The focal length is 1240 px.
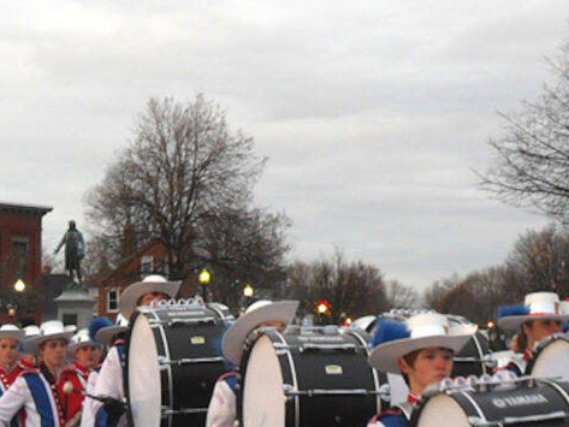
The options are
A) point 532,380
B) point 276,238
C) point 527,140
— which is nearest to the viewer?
point 532,380

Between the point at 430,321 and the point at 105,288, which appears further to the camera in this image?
the point at 105,288

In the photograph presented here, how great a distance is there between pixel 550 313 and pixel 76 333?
6262mm

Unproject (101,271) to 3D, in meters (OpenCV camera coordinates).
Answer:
(-9.21, 2.88, 62.02)

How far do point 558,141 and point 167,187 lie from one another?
1116 inches

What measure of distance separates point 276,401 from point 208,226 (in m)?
52.2

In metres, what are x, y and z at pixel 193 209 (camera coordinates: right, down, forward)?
(-4.28, -0.17, 58.18)

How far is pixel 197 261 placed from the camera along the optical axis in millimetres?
57868

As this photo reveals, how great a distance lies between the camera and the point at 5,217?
7234 centimetres

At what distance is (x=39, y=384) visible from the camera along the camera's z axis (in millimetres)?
10029

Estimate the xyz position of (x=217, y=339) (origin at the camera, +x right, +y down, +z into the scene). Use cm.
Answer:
(-42, 80, 779)

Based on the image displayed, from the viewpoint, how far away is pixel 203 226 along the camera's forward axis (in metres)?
58.3

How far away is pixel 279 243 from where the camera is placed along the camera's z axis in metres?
58.4

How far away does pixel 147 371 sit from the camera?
25.9ft

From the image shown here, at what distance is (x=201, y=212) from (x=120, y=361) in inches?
1965

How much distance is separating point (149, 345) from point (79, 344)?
3.44 m

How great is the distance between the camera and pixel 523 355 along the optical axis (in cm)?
1013

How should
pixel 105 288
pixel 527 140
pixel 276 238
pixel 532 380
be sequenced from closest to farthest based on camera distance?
pixel 532 380, pixel 527 140, pixel 276 238, pixel 105 288

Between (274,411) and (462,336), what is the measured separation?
4.22ft

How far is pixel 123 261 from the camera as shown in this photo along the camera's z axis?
59.5 metres

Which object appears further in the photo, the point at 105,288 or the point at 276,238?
the point at 105,288

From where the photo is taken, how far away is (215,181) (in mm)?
58554
